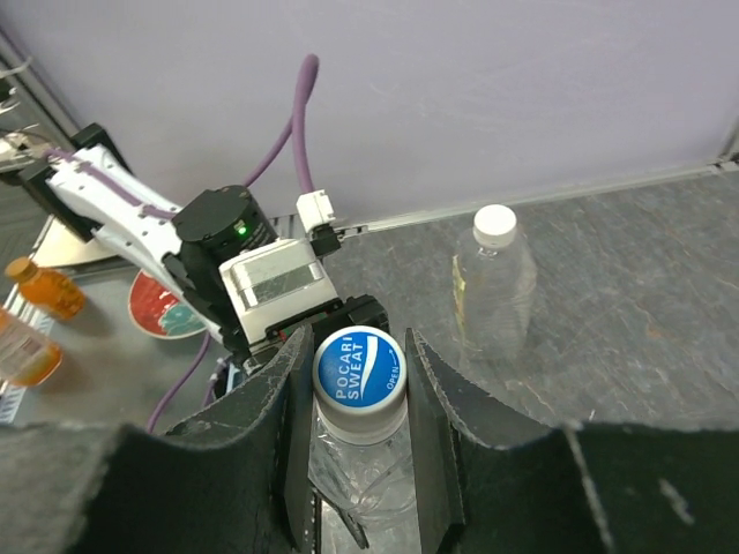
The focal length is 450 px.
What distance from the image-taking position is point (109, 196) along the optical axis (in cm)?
42.7

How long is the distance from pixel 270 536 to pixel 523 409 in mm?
542

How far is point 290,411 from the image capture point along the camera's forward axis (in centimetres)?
8.4

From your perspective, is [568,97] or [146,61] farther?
[568,97]

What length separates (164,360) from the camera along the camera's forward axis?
0.679 metres

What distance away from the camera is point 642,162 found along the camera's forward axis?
781 mm

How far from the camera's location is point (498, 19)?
0.578 meters

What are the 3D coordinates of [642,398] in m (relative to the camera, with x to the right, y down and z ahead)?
(0.325, 0.143, 0.528)

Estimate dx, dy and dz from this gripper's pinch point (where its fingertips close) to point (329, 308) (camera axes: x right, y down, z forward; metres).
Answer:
(-0.021, -0.002, 0.124)

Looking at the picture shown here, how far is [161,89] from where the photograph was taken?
24.65 inches

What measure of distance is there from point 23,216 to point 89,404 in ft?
7.457

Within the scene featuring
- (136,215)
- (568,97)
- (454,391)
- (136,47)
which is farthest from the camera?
(568,97)

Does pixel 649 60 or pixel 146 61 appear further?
pixel 649 60

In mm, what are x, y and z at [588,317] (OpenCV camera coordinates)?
(297, 54, 604)

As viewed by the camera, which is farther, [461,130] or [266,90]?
[461,130]

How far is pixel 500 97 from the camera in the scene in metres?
0.668

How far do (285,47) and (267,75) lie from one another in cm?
4.8

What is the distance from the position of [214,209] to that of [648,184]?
0.707 meters

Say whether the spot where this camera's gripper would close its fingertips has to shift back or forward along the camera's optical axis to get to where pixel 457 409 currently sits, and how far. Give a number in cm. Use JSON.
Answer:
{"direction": "back", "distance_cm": 6.6}

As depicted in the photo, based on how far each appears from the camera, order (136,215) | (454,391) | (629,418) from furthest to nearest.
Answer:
(629,418) > (136,215) > (454,391)

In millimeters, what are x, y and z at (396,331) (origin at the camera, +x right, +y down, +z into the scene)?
(42, 77, 645)

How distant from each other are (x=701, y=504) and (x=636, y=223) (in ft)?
2.507

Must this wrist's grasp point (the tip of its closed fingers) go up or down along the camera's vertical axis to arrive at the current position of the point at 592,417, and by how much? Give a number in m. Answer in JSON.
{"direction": "down", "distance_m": 0.143}

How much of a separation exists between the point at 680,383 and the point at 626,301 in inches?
4.83

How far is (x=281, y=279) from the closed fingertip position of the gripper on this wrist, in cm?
8.5

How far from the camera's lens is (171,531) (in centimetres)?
3.4

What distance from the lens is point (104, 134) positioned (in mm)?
472
